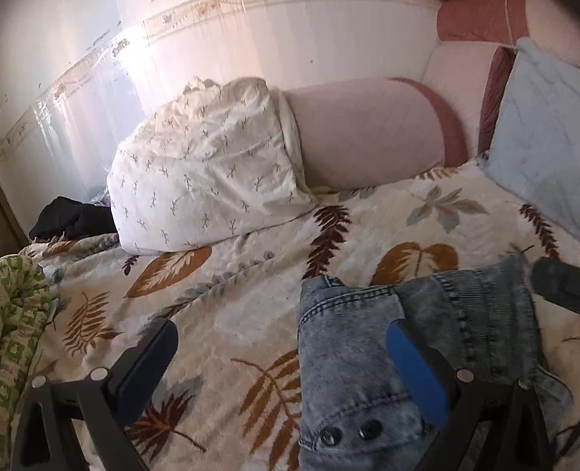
Q: distance between the surface at x=359, y=139 and the surface at x=173, y=147? Tell me briefly. The surface at x=173, y=147 lies at a distance from the surface at x=359, y=139 of about 14in.
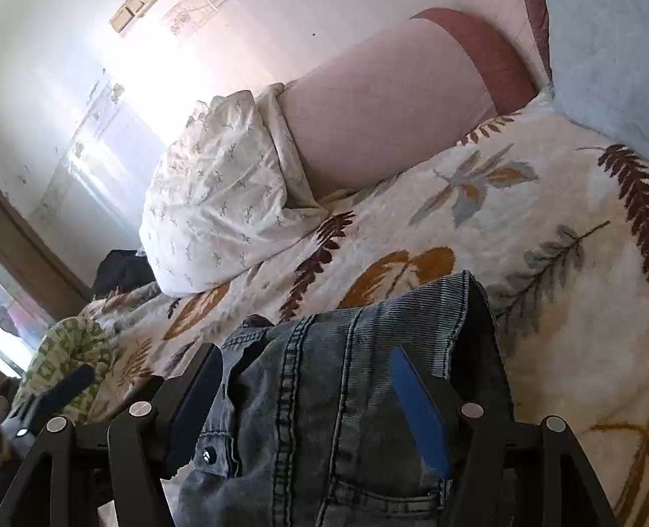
Q: distance between the surface at x=435, y=343 and the surface at x=105, y=339? Tell me briefly. The surface at x=105, y=339 lies at a distance from the surface at x=435, y=343 of about 29in.
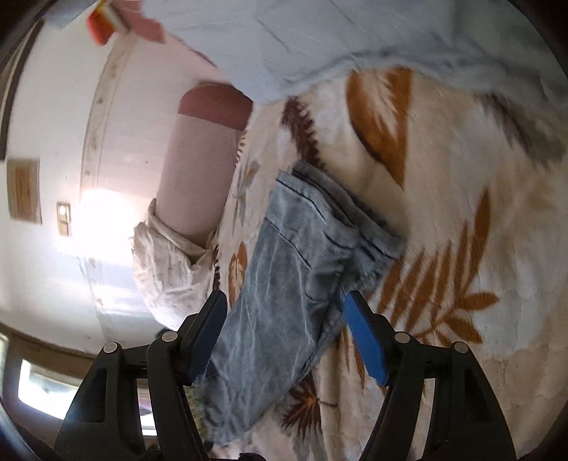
Q: distance between the surface at x=334, y=362 and the surface at x=212, y=414? Tell me briefly. The surface at x=212, y=414 lies at a distance from the surface at x=334, y=362 of about 15in.
